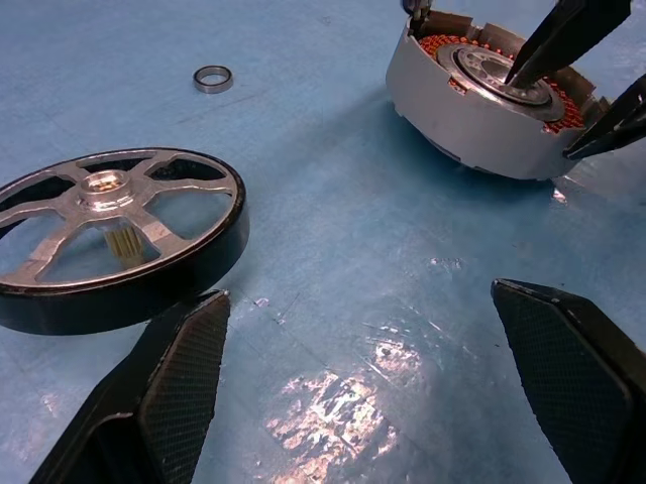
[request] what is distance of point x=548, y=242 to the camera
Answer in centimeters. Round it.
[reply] 16 cm
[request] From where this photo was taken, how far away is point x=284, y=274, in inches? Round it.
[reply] 6 in
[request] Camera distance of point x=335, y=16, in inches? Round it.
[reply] 10 in
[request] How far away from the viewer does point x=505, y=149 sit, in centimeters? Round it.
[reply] 15 cm
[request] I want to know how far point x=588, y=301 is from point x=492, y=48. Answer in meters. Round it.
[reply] 0.16 m
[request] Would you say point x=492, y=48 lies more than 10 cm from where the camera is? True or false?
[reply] True
